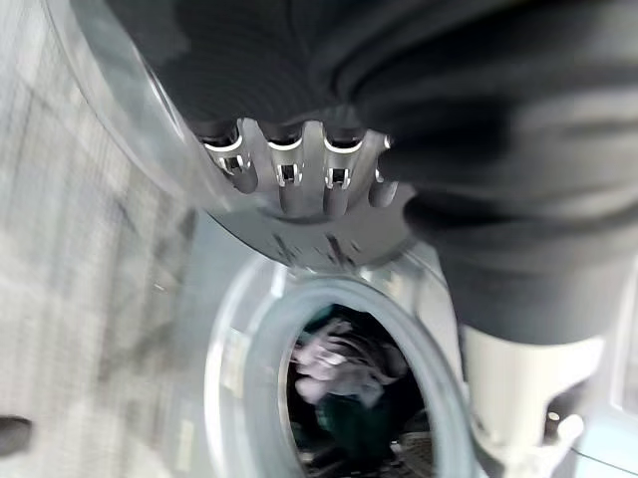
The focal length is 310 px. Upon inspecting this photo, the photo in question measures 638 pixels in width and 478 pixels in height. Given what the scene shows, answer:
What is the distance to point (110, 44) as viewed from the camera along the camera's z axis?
0.185m

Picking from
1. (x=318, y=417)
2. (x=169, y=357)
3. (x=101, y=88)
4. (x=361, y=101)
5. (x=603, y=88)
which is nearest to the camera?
(x=603, y=88)

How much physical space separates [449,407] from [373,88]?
0.305m

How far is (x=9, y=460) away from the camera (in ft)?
1.571

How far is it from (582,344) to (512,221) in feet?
0.113

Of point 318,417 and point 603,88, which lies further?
point 318,417

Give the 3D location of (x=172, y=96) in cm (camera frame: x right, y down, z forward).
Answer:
(-4.2, -4.5, 8.7)

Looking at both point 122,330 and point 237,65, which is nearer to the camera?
point 237,65

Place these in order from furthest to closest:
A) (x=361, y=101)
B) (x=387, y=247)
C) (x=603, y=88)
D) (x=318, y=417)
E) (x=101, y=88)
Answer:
(x=318, y=417) > (x=387, y=247) > (x=101, y=88) > (x=361, y=101) > (x=603, y=88)

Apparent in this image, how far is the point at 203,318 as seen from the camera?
55.5 cm

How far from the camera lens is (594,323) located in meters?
0.067

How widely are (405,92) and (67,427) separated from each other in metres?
0.736

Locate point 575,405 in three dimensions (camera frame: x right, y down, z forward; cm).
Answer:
(6.2, 3.7, 7.8)

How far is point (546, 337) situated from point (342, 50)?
76 mm

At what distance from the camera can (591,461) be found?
21.7 centimetres

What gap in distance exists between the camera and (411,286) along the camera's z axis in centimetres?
32.9

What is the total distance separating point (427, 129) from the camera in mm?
62

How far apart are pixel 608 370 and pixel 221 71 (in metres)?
0.289

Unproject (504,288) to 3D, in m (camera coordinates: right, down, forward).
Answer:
(0.040, 0.007, 0.070)

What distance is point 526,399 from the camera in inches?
3.13

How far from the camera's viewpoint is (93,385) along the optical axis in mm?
557

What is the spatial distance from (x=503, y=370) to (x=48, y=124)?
65.3 cm

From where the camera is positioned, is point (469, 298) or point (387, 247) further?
point (387, 247)
